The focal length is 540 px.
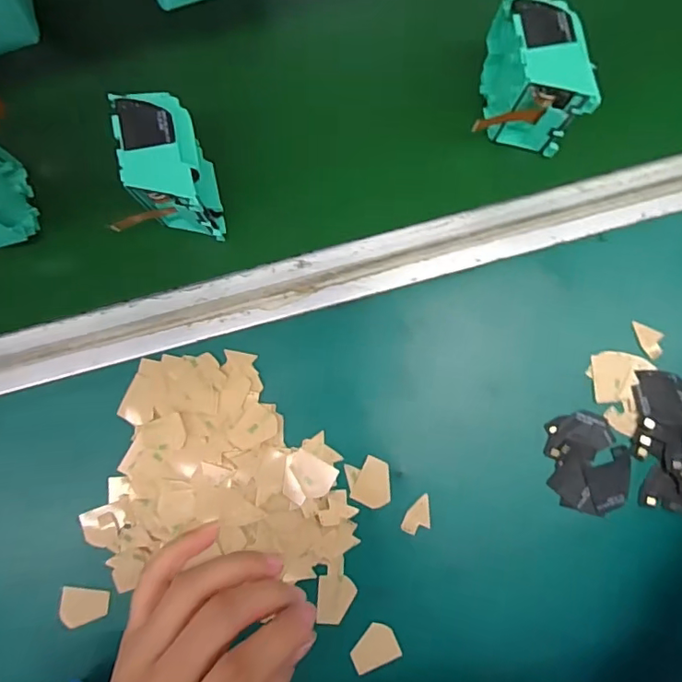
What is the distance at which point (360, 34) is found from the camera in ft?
1.351

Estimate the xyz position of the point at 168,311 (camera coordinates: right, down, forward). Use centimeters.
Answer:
(-11.5, -2.0, 35.7)

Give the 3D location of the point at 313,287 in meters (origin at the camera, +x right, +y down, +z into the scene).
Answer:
(-0.018, -0.036, 0.358)

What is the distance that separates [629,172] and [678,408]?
0.162 metres

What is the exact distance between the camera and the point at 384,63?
0.419 metres

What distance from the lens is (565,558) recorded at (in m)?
0.338

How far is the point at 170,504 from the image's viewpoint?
33.2cm

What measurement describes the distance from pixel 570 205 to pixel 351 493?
242 millimetres

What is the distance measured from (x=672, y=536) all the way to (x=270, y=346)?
0.926 ft

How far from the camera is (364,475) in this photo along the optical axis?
0.345m

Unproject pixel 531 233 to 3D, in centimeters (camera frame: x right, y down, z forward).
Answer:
(12.8, -7.2, 36.2)

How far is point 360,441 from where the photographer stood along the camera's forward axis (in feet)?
1.142

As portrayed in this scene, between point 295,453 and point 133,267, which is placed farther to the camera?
point 133,267

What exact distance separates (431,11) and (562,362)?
29.2 cm

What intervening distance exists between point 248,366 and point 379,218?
0.612 feet

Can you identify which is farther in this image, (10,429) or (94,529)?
(10,429)

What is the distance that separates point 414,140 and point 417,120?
0.015 m

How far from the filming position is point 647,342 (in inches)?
13.92

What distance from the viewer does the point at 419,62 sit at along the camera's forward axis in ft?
1.397

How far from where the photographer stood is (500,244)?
36.0 cm
